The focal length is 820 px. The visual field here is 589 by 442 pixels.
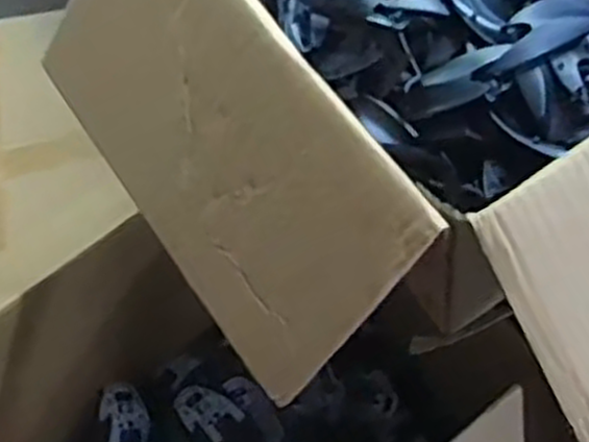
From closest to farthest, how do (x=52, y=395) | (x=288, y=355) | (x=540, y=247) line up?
(x=540, y=247) < (x=288, y=355) < (x=52, y=395)

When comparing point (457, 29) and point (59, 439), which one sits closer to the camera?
point (457, 29)

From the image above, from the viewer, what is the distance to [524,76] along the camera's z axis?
0.55 meters

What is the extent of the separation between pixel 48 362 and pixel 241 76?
581 millimetres

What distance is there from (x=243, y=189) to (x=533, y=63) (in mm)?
212

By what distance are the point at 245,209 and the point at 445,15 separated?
19.7 centimetres

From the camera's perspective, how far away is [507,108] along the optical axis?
1.790 ft

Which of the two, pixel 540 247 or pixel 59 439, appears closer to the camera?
pixel 540 247

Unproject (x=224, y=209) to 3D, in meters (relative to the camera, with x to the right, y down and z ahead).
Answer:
(-0.045, -0.007, 0.535)

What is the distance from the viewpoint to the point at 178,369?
3.402ft

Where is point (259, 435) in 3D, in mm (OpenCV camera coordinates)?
(-42, 256, 964)

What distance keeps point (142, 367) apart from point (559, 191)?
70.8cm

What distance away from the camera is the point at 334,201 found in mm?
480

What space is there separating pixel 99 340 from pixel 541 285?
0.69 m

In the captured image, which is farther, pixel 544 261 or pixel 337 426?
pixel 337 426

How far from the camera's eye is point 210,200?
1.778 feet

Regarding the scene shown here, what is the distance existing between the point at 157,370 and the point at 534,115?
64.9 cm

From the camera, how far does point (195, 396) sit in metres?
0.97

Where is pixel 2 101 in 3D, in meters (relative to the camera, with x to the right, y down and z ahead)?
(-0.379, -0.153, 1.106)

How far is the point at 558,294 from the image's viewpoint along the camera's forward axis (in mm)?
452

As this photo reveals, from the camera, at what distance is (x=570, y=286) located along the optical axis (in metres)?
0.45

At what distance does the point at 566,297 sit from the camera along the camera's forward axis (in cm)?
45.4

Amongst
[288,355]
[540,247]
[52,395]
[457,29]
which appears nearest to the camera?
[540,247]
